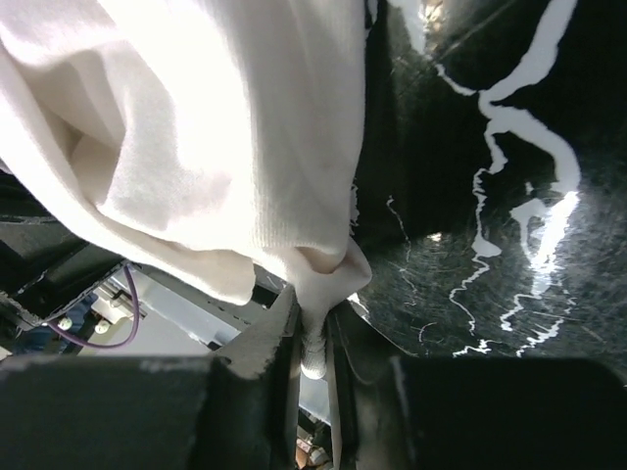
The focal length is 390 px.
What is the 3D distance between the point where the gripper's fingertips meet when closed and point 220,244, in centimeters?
4.9

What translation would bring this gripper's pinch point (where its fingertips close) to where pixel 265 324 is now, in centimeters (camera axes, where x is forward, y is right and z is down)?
(-4.9, -1.2, 0.3)

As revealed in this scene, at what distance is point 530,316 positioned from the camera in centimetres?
10.9

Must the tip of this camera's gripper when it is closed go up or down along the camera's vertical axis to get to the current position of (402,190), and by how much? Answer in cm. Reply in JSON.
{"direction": "up", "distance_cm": 3.2}

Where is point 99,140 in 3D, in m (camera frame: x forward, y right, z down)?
(0.117, -0.067, -0.030)

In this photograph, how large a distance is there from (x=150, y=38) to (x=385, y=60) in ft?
0.155

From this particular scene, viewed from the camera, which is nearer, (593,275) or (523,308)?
(593,275)

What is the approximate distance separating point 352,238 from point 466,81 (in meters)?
0.070

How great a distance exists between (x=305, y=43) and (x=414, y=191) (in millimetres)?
43

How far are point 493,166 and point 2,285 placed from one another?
21.4cm

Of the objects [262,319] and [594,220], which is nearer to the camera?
[594,220]

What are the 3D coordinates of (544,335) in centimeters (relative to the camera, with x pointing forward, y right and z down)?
(11.2, 6.7, 2.8)

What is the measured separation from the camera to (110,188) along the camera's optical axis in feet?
0.358

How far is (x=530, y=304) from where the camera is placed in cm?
10.5

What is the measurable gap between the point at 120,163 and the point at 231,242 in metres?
0.037

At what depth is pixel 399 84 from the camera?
0.074 metres

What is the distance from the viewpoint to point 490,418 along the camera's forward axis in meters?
0.031

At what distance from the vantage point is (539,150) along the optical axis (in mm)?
68

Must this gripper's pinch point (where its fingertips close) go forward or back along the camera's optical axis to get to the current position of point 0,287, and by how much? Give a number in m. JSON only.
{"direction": "forward", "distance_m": 0.029}

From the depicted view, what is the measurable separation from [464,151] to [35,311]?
0.215 meters

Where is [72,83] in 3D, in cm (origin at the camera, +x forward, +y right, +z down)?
(10.1, -6.5, -4.1)

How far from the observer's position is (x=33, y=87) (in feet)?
0.329

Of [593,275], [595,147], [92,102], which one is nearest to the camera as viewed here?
[595,147]

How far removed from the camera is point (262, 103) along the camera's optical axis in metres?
0.075

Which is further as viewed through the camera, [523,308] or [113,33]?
[523,308]

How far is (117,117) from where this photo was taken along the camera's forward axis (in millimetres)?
108

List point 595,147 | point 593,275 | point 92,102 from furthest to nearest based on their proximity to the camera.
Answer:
point 92,102 → point 593,275 → point 595,147
